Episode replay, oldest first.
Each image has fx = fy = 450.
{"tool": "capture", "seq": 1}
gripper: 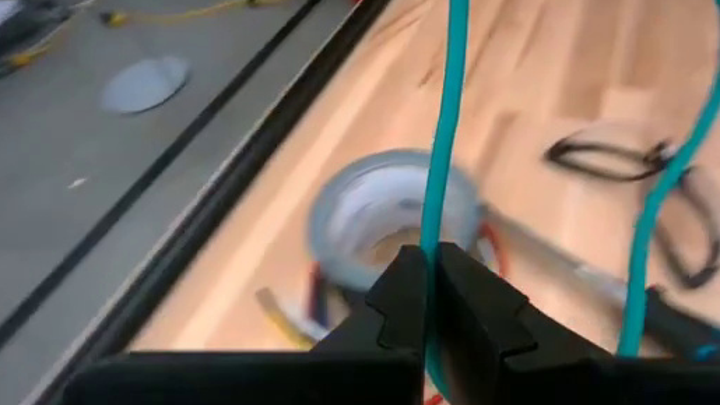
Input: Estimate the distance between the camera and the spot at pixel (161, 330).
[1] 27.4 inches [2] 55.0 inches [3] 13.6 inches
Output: 3
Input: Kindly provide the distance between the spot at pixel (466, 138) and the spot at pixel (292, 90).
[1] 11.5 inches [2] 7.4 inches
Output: 2
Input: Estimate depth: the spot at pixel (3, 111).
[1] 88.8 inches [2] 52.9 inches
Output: 1
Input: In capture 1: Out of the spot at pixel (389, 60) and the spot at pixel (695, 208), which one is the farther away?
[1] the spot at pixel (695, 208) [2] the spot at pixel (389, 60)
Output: 2
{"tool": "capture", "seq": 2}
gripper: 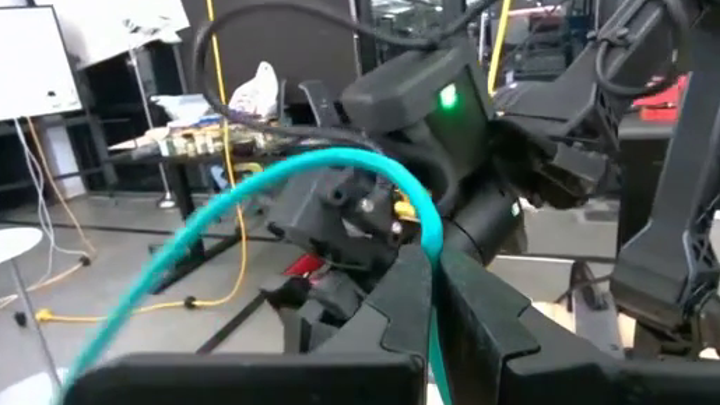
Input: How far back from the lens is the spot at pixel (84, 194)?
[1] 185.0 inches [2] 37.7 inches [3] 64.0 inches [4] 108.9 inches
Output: 1
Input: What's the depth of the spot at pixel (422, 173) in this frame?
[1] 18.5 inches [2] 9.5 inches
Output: 2
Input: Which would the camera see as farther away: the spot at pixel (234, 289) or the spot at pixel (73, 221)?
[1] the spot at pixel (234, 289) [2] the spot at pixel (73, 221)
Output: 2
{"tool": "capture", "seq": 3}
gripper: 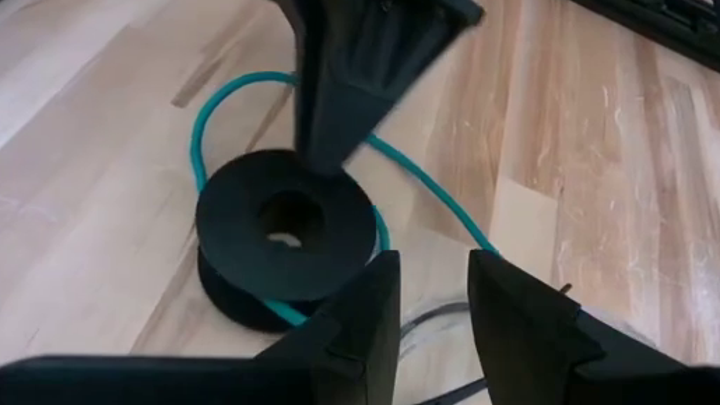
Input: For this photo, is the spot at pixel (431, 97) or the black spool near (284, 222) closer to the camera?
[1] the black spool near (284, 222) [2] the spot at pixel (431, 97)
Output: 1
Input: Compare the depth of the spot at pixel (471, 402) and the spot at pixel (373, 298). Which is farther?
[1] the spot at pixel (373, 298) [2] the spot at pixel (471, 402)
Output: 2
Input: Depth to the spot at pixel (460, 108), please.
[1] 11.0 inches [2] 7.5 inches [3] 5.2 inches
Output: 1
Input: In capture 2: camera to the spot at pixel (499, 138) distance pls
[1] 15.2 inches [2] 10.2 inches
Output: 2
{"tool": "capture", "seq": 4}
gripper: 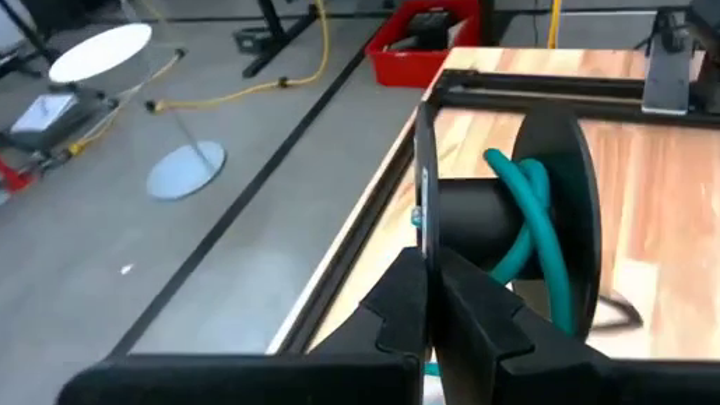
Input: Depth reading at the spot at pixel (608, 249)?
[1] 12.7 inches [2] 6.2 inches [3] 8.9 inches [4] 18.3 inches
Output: 4
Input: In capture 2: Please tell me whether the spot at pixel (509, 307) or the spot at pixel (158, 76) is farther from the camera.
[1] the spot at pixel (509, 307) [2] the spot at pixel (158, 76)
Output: 2
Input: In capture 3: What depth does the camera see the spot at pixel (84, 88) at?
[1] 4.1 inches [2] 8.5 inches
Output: 2
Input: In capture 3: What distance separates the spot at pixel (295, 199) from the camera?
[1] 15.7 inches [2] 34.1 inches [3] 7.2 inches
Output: 3
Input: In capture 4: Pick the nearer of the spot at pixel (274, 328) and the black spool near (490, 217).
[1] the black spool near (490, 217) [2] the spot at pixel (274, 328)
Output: 1
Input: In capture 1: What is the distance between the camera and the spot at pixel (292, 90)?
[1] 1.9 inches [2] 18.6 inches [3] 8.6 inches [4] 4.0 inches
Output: 2
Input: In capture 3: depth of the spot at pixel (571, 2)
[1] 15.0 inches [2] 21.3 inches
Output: 1
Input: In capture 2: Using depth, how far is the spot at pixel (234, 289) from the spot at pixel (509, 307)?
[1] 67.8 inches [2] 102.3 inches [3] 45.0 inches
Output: 2
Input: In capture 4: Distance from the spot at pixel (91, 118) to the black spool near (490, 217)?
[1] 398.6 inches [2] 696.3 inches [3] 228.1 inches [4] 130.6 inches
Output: 4
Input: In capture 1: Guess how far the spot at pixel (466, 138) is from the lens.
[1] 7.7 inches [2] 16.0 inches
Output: 2
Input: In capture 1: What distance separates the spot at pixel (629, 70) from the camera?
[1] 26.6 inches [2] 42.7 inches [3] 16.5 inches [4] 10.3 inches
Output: 3
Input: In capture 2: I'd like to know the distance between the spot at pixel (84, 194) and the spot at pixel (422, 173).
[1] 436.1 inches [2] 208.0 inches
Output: 2
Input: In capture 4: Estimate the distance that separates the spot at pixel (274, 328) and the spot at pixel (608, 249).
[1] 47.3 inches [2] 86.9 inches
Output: 1
